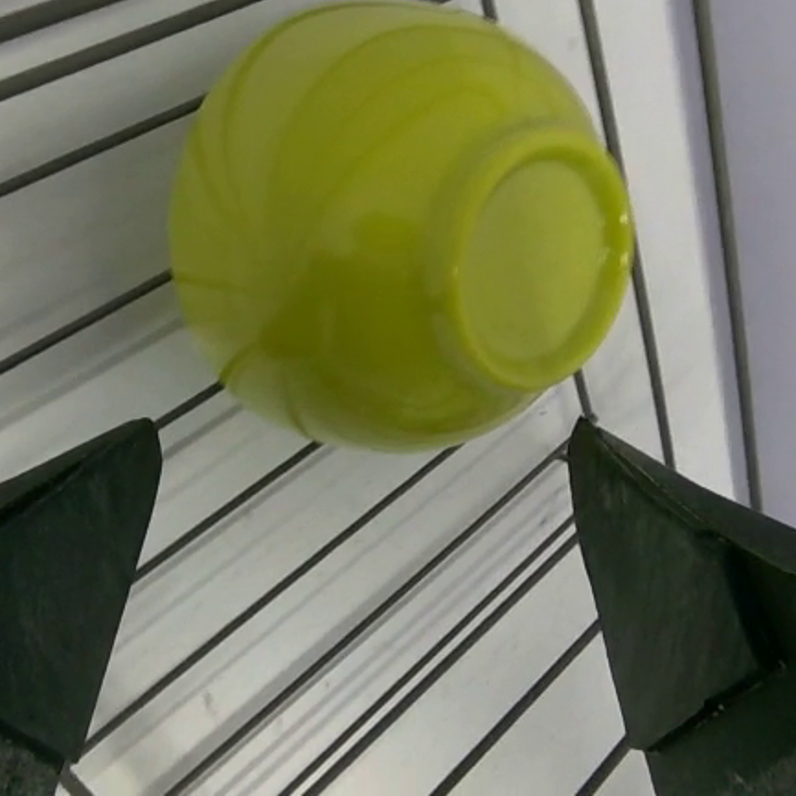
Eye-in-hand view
Question: What width must the gripper clear to close on the lime-green bowl located at (401, 230)? (Unit: cm) Digits only.
Answer: 9.5

Question: What's the depth to the lime-green bowl located at (401, 230)? (Unit: cm) Digits only.
Answer: 12.6

